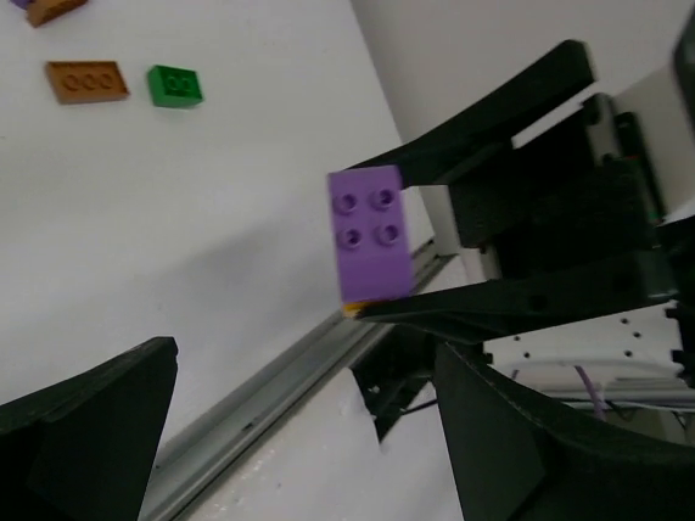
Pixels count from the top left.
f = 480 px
With x increasing rightward in the image, would sorting the list [the brown lego near (79, 82), the purple brick near (365, 200)] by ascending x leave it unchanged?
=> yes
Which direction should the brown lego near (79, 82) be pushed, away from the camera or toward the camera, so it ends up the same distance from the lens as the purple brick near (365, 200)?
=> toward the camera
In the camera image, the purple brick near (365, 200) is absent from which side of the brown lego near (79, 82): right or left?
=> left
To keep the green brick near (173, 85) in the shot while discarding one half, left or right, which half goes?
=> right
Plotting raw top-origin pixel (x, y) centers on a standard y-up chart, which point sits nearer the chart's bottom, the purple brick near (365, 200) or the green brick near (173, 85)?
=> the green brick
Say someone nudges the green brick near (173, 85) straight toward the middle of the picture. Would it slide right or left?
=> right
